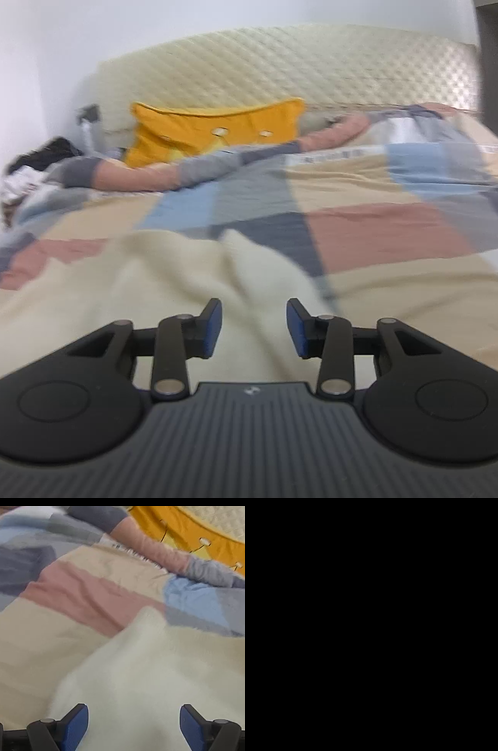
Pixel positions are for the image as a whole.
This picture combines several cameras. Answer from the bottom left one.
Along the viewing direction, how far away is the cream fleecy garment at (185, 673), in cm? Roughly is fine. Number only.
27
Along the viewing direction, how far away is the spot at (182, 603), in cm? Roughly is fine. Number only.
57
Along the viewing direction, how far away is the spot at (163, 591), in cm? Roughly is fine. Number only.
58
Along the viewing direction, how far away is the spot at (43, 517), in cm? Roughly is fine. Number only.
65
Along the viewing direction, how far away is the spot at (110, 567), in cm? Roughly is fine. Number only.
57
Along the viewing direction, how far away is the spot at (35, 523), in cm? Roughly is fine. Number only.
64
